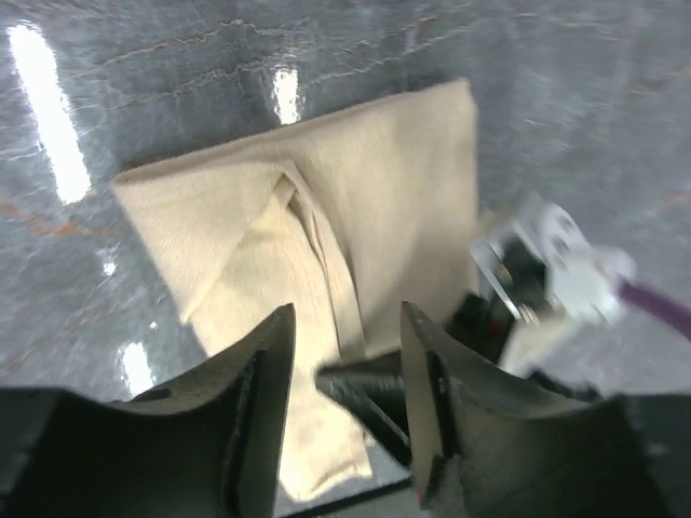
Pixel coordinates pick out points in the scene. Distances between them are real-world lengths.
From pixel (510,441) to pixel (9,201) it is 20.5 cm.
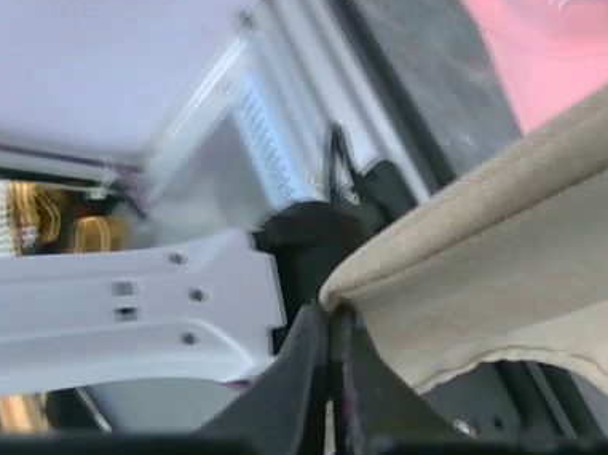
From pixel (59,160) to pixel (353,115) it is 31.9 cm.
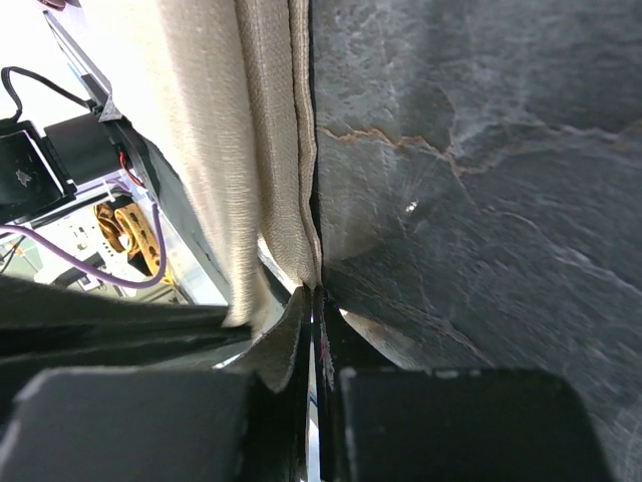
From pixel (317,237) to pixel (375,244) it is 3.0 cm.
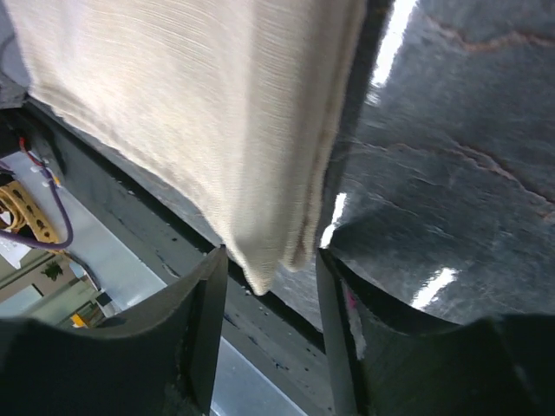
From pixel (343,230) to pixel (381,219) it is 2.0 cm.
